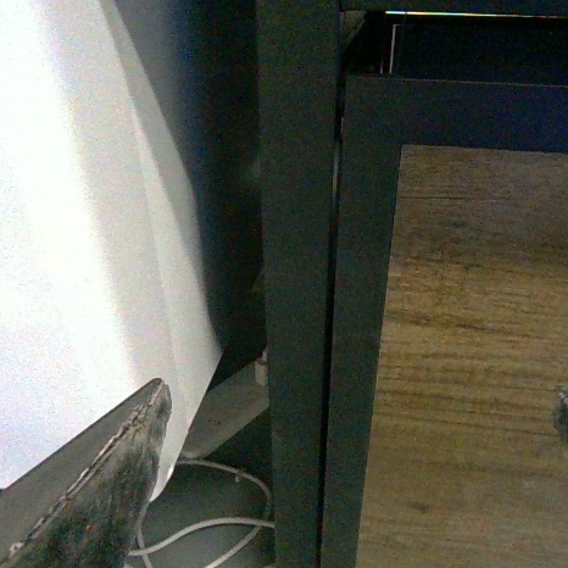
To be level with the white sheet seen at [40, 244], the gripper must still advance 9.0 centimetres.
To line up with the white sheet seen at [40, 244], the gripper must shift left.
